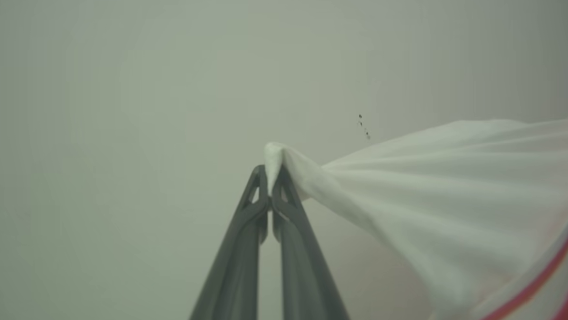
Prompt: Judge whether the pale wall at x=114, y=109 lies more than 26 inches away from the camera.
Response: No.

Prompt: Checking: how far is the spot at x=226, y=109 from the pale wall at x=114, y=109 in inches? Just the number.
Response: 8.2

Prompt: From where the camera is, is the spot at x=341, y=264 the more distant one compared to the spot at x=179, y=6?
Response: No.

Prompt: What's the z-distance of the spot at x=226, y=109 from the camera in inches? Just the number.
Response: 17.6

